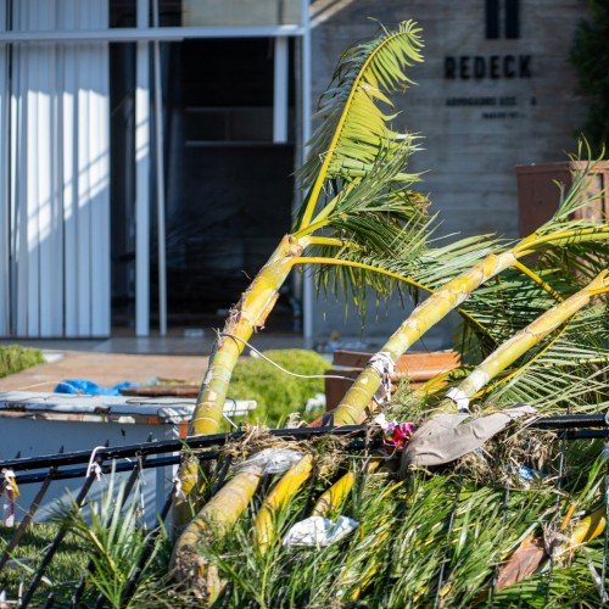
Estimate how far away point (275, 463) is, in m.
7.73
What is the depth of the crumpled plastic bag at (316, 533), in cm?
717.6
